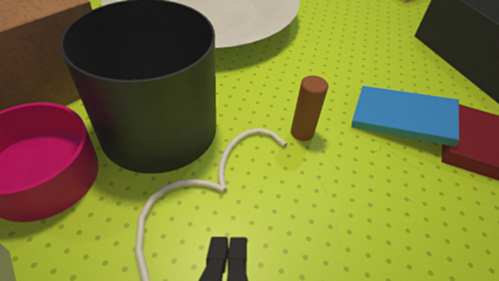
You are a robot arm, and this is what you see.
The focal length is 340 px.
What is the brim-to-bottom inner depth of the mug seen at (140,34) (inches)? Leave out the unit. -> 3
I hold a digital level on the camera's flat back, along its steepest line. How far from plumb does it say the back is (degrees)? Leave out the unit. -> 49
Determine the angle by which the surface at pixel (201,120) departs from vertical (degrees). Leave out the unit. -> 0
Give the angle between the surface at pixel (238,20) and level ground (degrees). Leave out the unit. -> 0
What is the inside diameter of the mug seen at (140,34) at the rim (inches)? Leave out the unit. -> 3
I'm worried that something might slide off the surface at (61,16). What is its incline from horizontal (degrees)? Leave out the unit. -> 90
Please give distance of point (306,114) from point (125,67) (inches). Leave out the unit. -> 5
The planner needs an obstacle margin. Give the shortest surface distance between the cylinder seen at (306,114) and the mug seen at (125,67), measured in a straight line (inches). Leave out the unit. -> 2
